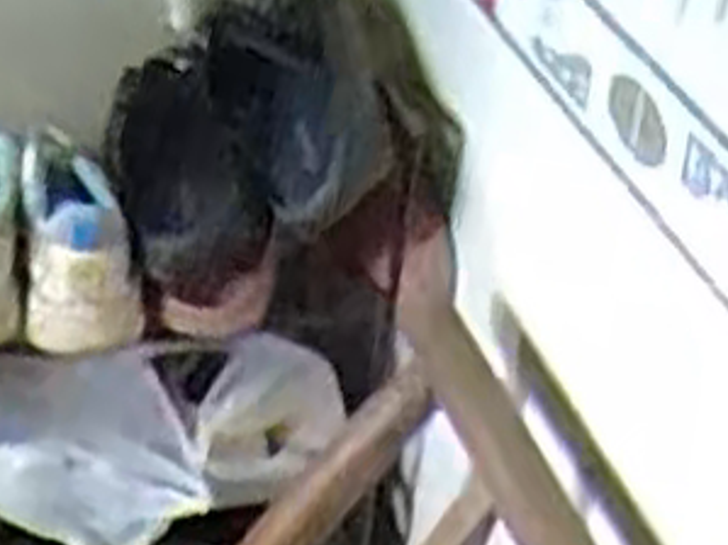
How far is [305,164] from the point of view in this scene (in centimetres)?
126.2

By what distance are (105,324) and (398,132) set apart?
0.802 ft

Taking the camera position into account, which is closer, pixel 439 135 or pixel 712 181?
pixel 712 181

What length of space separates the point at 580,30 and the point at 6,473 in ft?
1.846

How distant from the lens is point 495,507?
1.016 m

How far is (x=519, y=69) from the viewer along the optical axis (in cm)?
108.4

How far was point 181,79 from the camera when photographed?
1.272 meters

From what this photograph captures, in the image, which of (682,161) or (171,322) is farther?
(171,322)

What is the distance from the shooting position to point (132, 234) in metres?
1.190

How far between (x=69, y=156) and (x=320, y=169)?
0.180m

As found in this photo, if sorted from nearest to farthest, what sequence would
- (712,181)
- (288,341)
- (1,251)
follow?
(712,181)
(1,251)
(288,341)

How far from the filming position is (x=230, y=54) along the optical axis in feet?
4.122

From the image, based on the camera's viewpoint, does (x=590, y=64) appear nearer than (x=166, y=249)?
Yes

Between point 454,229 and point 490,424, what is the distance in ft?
0.662

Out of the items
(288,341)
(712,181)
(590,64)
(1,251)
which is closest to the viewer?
(712,181)

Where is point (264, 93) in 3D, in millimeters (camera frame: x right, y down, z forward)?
(-72, -130, 1262)

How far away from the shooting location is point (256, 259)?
1.299 metres

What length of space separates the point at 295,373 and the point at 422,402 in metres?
0.168

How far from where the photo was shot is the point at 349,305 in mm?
1273

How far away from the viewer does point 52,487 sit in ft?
4.190

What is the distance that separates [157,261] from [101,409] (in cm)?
14.0

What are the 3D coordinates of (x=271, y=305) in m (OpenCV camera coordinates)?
(-0.069, 0.024, 1.305)

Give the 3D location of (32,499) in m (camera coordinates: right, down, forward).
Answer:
(-0.243, 0.167, 1.288)
